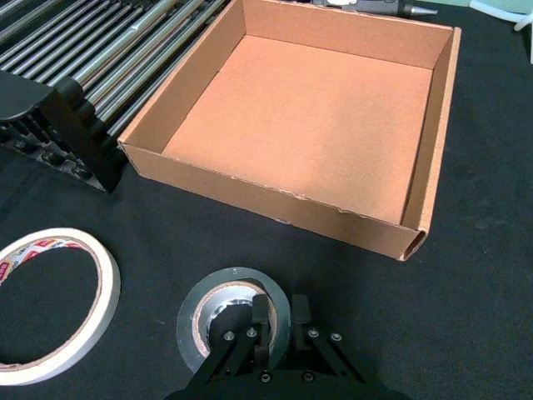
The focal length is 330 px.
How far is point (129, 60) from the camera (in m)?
0.225
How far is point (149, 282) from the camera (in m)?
0.205
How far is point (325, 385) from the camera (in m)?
0.114
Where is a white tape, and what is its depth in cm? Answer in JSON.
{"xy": [27, 247], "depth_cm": 21.4}
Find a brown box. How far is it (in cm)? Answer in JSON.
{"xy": [301, 117], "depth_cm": 27.3}
